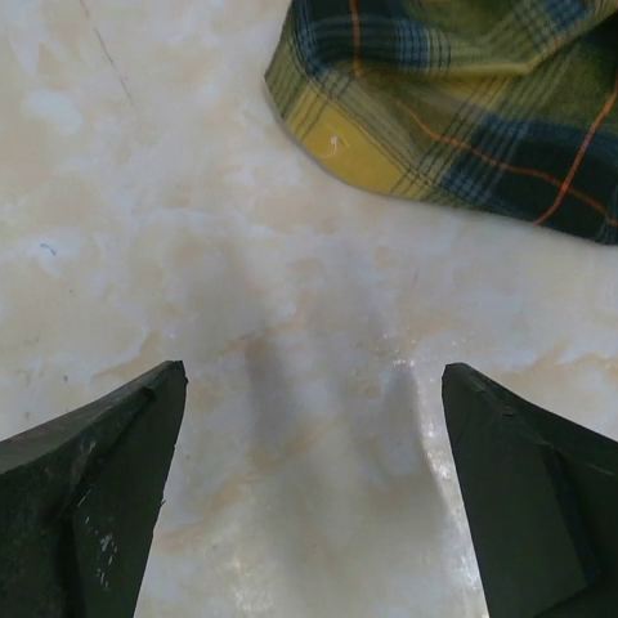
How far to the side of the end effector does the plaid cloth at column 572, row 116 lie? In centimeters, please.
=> right 9.5cm
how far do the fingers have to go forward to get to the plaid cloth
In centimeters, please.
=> roughly 9.5cm
